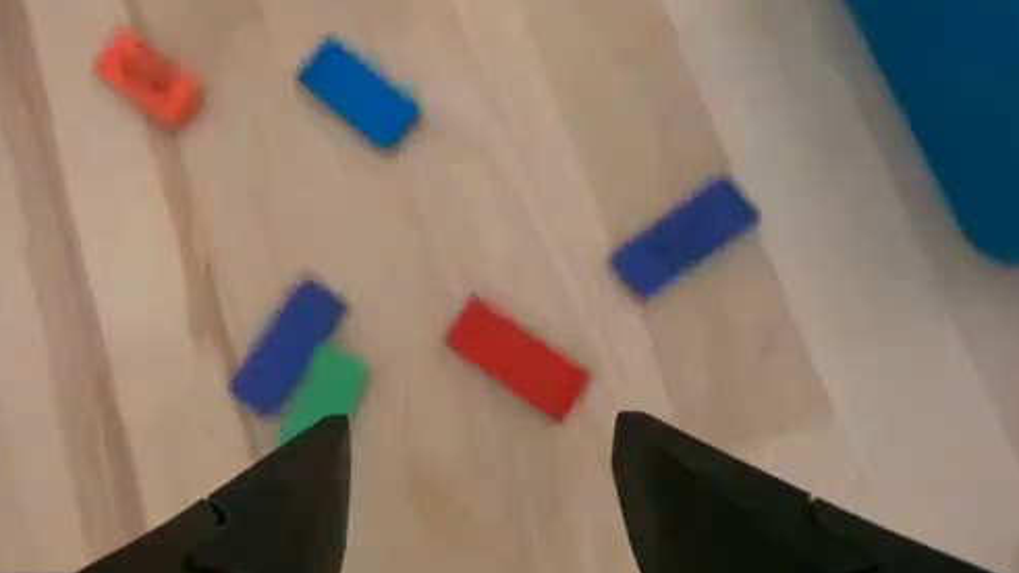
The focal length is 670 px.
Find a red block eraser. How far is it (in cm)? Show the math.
Location: (544, 376)
Edges: (456, 318), (575, 398)
Size in the image = sqrt((575 - 456)^2 + (398 - 318)^2) = 143 px
True size: about 4.8 cm
Depth = focal length * true size / size in the image = 670 * 4.8 / 143 = 22.5 cm
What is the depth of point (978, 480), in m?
0.208
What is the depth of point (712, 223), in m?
0.223
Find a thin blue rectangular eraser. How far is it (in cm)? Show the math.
Location: (374, 104)
Edges: (342, 115), (376, 73)
Size in the image = sqrt((376 - 342)^2 + (115 - 73)^2) = 54 px
True size: about 2.0 cm
Depth = focal length * true size / size in the image = 670 * 2.0 / 54 = 24.8 cm
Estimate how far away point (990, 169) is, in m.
0.195
